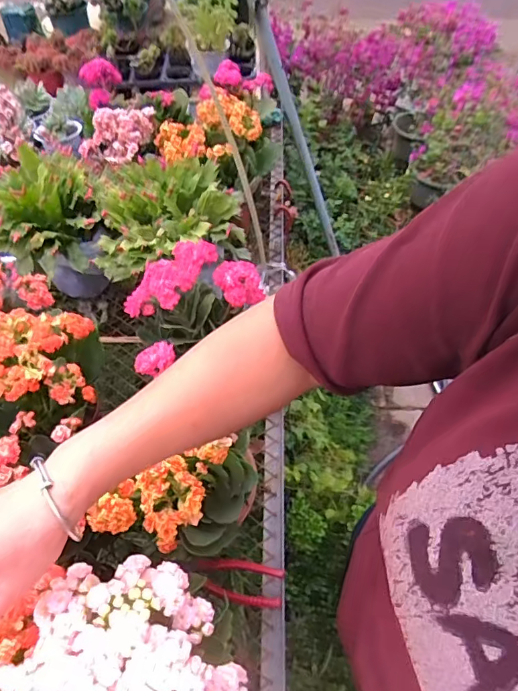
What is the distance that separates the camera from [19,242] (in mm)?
763

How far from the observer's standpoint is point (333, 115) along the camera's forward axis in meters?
2.144

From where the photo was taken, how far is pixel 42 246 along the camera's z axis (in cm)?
77.7

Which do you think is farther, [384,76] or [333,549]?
[384,76]

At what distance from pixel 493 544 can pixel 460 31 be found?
6.469 ft

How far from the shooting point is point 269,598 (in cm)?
57.7

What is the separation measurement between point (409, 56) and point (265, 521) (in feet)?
5.997

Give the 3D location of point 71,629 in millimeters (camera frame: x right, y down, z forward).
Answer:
(-141, 213, 326)

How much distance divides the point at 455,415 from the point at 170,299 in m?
0.409

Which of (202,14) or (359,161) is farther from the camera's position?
(359,161)

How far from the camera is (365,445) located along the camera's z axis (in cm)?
129.3

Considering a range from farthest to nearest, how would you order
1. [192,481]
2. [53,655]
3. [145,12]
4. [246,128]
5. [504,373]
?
[145,12]
[246,128]
[192,481]
[53,655]
[504,373]

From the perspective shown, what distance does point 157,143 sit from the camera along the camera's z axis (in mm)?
865

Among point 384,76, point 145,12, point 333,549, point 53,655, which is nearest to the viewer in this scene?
point 53,655

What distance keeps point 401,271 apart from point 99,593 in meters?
0.324

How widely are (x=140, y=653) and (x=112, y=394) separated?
0.542 meters

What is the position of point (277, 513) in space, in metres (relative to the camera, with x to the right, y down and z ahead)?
(0.026, 0.252, 0.667)

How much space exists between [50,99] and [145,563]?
4.153 ft

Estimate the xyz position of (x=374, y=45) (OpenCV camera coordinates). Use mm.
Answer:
(389, -1008, 1641)

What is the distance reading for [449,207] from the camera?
25.4 centimetres

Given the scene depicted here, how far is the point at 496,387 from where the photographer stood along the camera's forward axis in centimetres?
22.5

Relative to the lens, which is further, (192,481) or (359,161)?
(359,161)

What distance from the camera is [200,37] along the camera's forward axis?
126.5 cm
